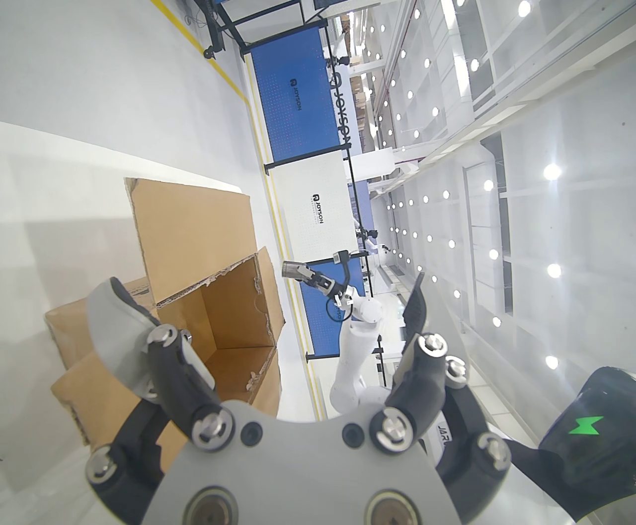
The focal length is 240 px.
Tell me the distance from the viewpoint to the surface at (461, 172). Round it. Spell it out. Seventeen feet
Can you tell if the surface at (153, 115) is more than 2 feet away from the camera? Yes
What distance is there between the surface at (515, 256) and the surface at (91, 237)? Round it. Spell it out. Nineteen feet
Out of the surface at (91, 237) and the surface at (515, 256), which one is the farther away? The surface at (515, 256)
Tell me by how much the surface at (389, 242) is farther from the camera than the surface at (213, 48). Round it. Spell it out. Eighteen feet
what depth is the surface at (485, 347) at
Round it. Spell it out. Seventeen feet
